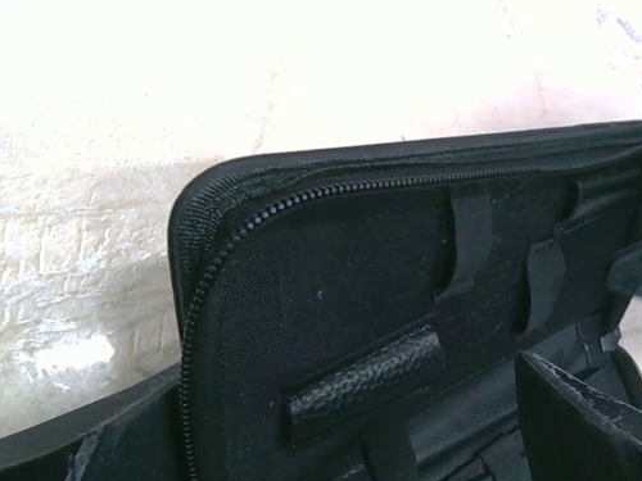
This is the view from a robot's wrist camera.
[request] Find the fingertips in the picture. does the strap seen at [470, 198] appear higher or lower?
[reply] higher
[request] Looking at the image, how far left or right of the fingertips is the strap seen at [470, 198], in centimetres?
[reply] right by 3.1 cm
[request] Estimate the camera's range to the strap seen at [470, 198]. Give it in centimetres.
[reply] 15.4 cm
